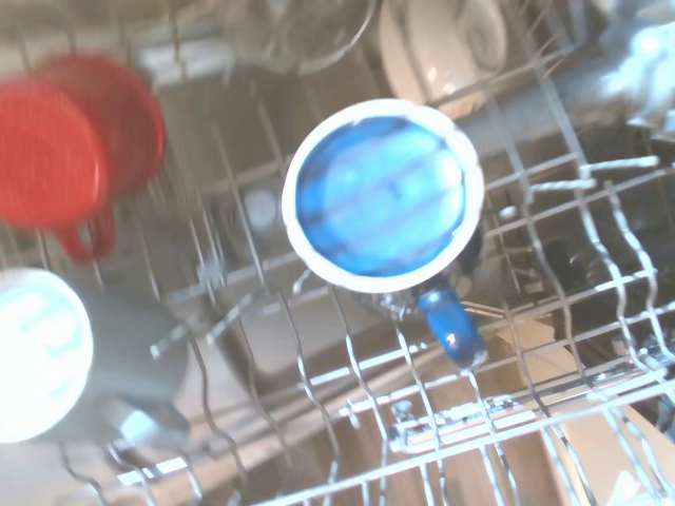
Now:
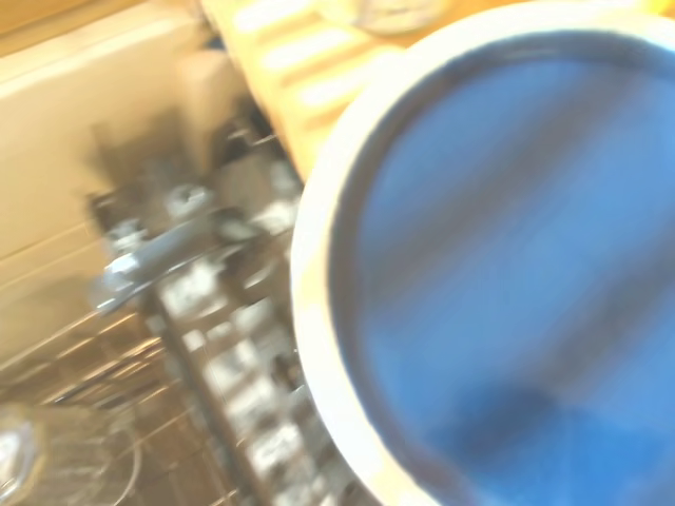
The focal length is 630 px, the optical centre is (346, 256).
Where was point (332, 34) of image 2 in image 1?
out of view
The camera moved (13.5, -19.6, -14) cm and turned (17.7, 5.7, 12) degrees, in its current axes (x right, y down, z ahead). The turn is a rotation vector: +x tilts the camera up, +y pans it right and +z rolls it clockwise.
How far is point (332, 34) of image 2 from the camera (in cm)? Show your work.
Match in image 1: out of view, so can't triangulate
Depth ≈ 29.9 cm
